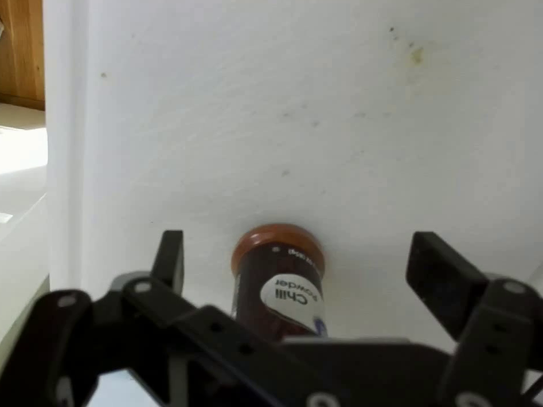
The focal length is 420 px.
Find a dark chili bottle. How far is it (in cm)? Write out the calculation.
Pixel: (277, 261)
Opposite edges: (235, 283), (320, 280)
Apparent size = sqrt((320 - 235)^2 + (283 - 280)^2) = 85 px
Actual size: about 4.0 cm
Depth = focal length * actual size / apparent size = 420 * 4.0 / 85 = 19.8 cm
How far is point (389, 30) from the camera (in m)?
0.17
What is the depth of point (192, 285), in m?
0.26
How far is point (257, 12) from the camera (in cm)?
17.1
